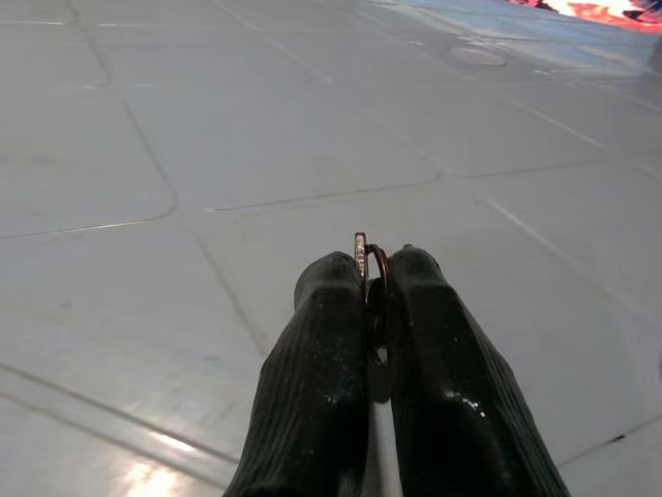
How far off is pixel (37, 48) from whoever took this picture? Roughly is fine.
24 cm
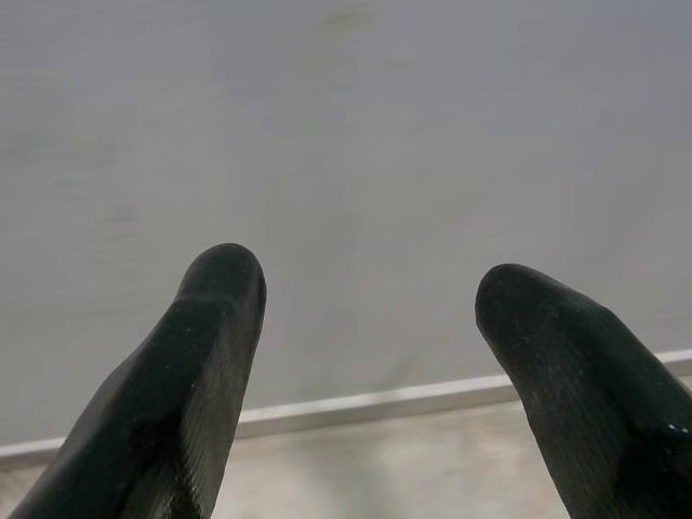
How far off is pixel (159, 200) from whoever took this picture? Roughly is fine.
31 cm
